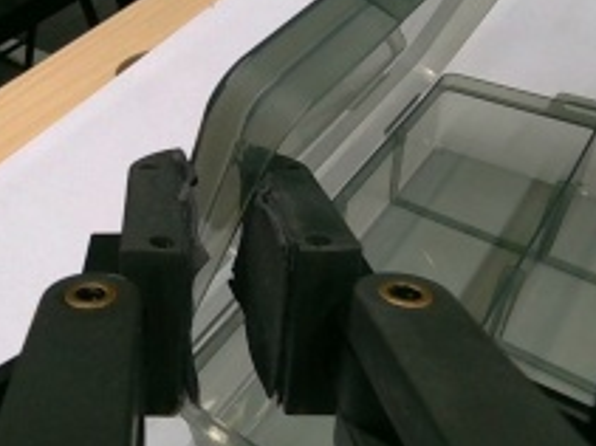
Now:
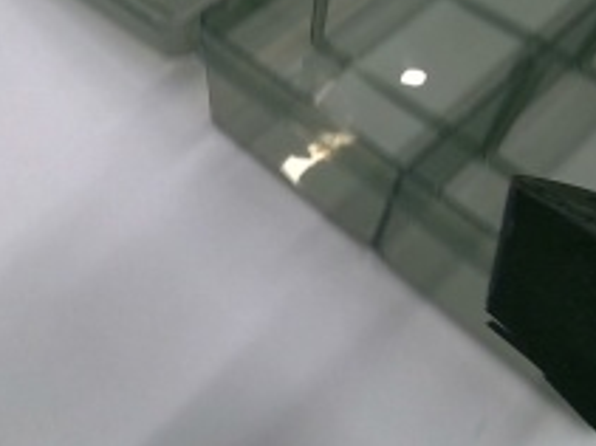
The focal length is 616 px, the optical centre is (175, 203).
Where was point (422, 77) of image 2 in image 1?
hidden
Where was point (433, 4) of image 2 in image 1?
hidden
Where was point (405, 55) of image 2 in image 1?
hidden
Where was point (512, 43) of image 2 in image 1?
hidden
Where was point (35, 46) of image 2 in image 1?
hidden
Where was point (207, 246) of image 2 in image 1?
out of view
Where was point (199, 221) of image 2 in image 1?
out of view
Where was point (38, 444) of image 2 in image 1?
out of view
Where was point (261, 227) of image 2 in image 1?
out of view
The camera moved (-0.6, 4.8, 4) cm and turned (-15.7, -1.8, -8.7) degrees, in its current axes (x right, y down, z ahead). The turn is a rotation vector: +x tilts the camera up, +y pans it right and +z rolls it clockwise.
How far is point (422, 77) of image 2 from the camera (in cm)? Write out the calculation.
Match in image 1: hidden, so can't triangulate
Estimated depth ≈ 19.1 cm
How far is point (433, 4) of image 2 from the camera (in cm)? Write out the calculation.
Match in image 1: hidden, so can't triangulate
Estimated depth ≈ 20.7 cm
